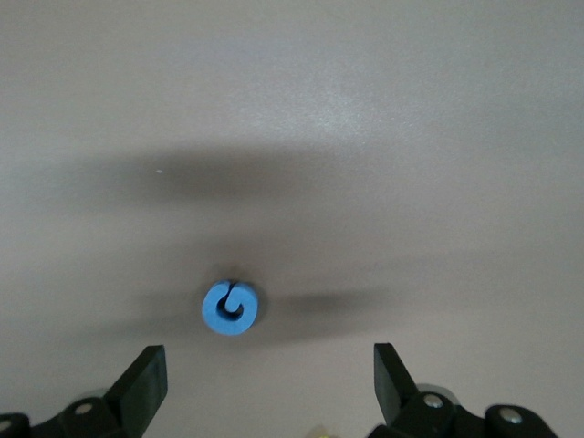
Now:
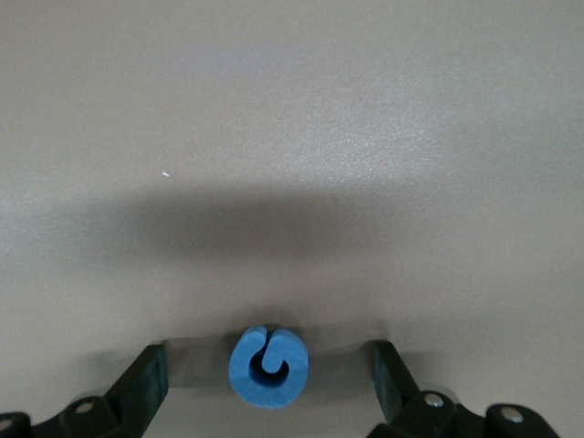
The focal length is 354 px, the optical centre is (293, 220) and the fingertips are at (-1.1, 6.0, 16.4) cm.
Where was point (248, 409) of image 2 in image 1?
[214, 336]
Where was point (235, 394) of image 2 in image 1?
[205, 325]
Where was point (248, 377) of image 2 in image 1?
[215, 314]
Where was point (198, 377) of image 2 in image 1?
[179, 313]
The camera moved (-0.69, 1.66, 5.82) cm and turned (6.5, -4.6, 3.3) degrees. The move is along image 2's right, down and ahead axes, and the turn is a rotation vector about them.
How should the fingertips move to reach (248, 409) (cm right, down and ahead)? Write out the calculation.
Match in image 1: (214, 336)
Lens distortion: small
Without the rotation = (214, 336) rotated by (-6.5, 4.6, -3.3) degrees = (249, 384)
Shift in y = 384 - 409 = -25 px
Pixels from centre = 384 - 220 = 164 px
Depth = (focal length × move down - pixels from centre × move ahead) / shift = (354 × 1.66 - 164 × 5.82) / (-25) = (587.64 - 954.48) / (-25) = -366.84 / (-25) = 14.7 cm
Right of the camera = (x - centre x) × depth / focal length = (248 - 293) × 14.7 / 354 = -1.9 cm
Down from the camera = (y - centre y) × depth / focal length = (409 - 220) × 14.7 / 354 = 7.8 cm
Offset = (right, down, depth) - fingertips = (-1.9, 7.8, 14.7) - (-1.1, 6.0, 16.4) = (-0.8, 1.8, -1.7) cm
Between the fingers? maybe
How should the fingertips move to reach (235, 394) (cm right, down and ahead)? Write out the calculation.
Match in image 1: (205, 325)
Lens distortion: small
Without the rotation = (205, 325) rotated by (-6.5, 4.6, -3.3) degrees = (239, 373)
Shift in y = 373 - 394 = -21 px
Pixels from centre = 373 - 220 = 153 px
Depth = (focal length × move down - pixels from centre × move ahead) / shift = (354 × 1.66 - 153 × 5.82) / (-21) = (587.64 - 890.46) / (-21) = -302.82 / (-21) = 14.4 cm
Right of the camera = (x - centre x) × depth / focal length = (235 - 293) × 14.4 / 354 = -2.4 cm
Down from the camera = (y - centre y) × depth / focal length = (394 - 220) × 14.4 / 354 = 7.1 cm
Offset = (right, down, depth) - fingertips = (-2.4, 7.1, 14.4) - (-1.1, 6.0, 16.4) = (-1.3, 1.1, -2.0) cm
Between the fingers? yes
